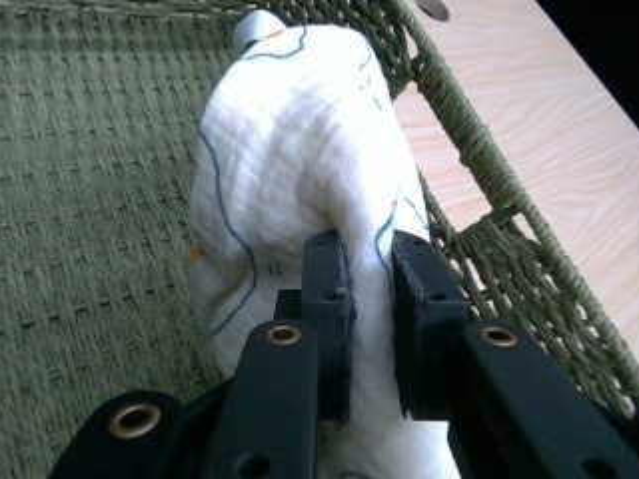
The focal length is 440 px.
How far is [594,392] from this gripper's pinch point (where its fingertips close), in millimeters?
137

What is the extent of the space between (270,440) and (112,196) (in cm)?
21.7

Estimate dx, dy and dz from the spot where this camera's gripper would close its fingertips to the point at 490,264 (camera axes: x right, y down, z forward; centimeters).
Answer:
(7.1, 0.5, 9.5)

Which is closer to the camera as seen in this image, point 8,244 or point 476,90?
point 8,244

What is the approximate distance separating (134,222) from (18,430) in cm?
10.6

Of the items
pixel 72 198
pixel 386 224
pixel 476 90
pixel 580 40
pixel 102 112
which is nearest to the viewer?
pixel 386 224

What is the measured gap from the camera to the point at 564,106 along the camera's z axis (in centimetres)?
51.3

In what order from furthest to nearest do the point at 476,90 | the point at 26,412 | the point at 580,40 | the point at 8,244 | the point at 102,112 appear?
the point at 580,40, the point at 476,90, the point at 102,112, the point at 8,244, the point at 26,412

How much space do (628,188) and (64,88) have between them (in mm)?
555

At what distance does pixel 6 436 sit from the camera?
0.173m

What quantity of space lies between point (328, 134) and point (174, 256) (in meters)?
0.161

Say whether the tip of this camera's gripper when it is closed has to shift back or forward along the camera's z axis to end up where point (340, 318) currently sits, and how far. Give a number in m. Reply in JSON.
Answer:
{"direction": "back", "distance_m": 0.039}

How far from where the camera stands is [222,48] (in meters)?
0.314

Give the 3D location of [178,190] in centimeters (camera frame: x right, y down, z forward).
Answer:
(-8.1, -2.8, 25.0)

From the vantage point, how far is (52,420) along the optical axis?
18.1 cm

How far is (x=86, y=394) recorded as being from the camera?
18.9 cm

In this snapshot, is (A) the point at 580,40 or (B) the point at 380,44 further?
(A) the point at 580,40

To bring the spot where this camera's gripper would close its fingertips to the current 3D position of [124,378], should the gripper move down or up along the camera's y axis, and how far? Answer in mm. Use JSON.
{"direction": "down", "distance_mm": 56}

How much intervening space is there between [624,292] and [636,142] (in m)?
0.266

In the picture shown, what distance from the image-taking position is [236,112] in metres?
0.103

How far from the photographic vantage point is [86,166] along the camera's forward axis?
0.772 ft

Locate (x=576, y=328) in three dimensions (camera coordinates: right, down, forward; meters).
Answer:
(0.108, 0.037, 0.180)

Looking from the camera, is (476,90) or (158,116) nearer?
(158,116)

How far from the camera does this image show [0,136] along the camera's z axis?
22.4cm

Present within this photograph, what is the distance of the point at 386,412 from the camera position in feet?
0.259

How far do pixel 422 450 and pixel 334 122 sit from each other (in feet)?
0.224

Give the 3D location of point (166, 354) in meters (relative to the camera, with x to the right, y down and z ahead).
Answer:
(-0.074, 0.055, 0.209)
